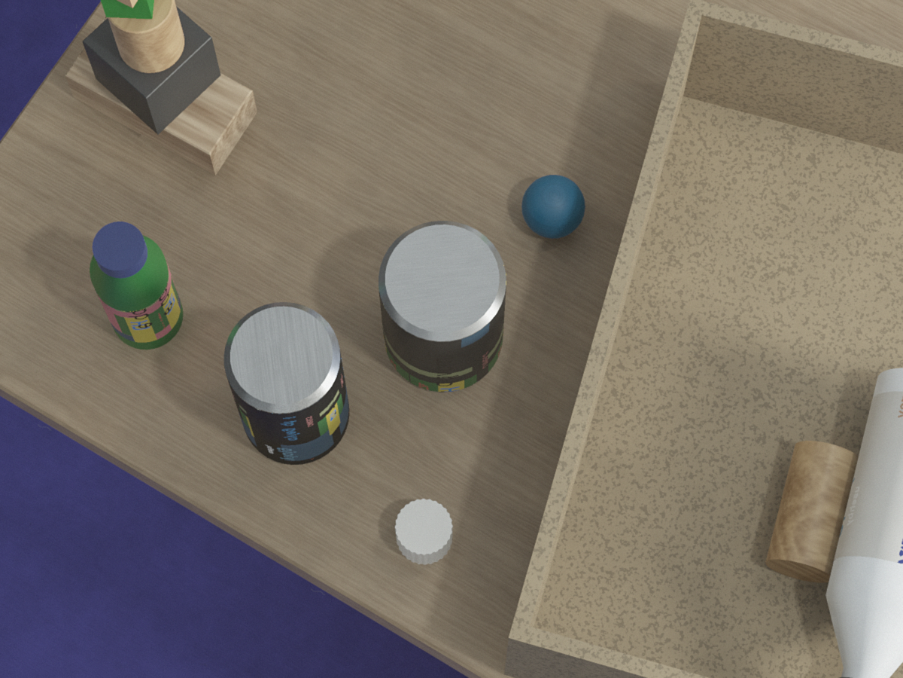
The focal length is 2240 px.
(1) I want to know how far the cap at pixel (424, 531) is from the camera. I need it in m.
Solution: 1.33 m
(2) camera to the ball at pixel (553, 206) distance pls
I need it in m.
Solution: 1.38 m
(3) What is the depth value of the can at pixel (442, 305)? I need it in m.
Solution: 1.28 m
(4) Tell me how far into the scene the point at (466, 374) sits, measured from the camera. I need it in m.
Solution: 1.35 m
